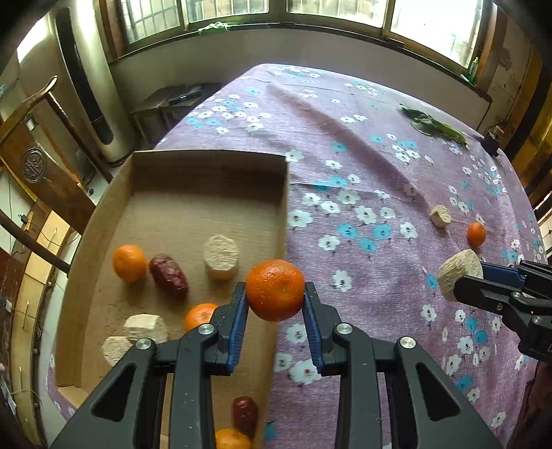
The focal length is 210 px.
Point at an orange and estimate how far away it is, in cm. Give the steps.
Location: (275, 286)
Endpoints: (274, 260), (274, 321)
Span in pixels = 321 − 260 = 61 px
Physical span ≈ 3.3 cm
Distance from the camera = focal length × physical span / span in pixels = 210 × 3.3 / 61 = 11.4 cm
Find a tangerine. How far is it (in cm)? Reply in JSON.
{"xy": [200, 314], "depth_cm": 14.3}
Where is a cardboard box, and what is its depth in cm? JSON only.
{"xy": [165, 201], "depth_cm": 22.4}
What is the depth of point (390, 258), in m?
0.199
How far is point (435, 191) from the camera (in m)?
0.251
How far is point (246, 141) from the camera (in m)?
0.294
